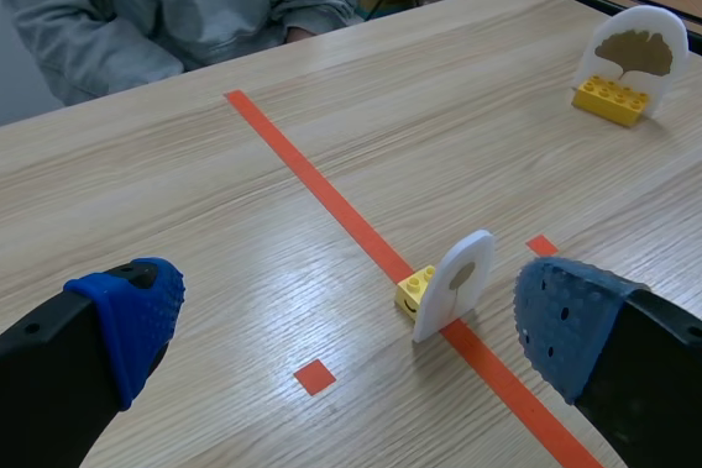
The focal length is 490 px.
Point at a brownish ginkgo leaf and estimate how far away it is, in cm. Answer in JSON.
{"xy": [637, 51], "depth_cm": 48.3}
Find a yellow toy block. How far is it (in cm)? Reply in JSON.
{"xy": [607, 100], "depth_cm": 49.6}
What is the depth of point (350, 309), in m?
0.346
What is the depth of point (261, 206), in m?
0.411
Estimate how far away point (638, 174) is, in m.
0.450
